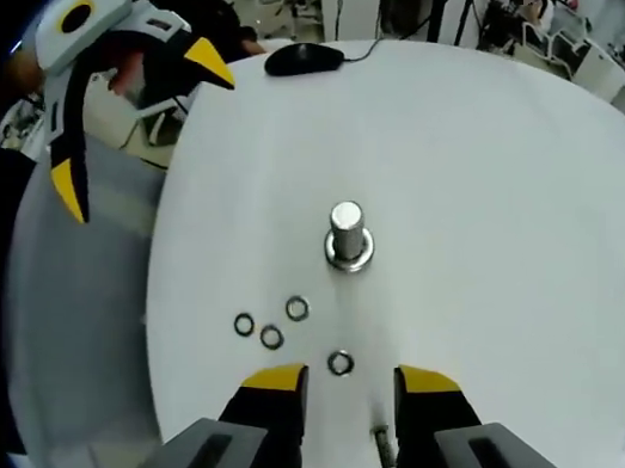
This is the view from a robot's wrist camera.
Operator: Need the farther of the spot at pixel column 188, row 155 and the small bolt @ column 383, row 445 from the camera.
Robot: The spot at pixel column 188, row 155.
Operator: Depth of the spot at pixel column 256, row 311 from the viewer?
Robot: 7.4 in.
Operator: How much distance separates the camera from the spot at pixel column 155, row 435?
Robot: 6.2 in.
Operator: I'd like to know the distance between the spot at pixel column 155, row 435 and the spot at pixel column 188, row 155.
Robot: 12.5 in.
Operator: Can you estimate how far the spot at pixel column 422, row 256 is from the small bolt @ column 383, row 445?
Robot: 5.8 in.
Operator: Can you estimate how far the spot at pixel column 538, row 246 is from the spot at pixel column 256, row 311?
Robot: 10.2 in.
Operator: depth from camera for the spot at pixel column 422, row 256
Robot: 7.2 in.
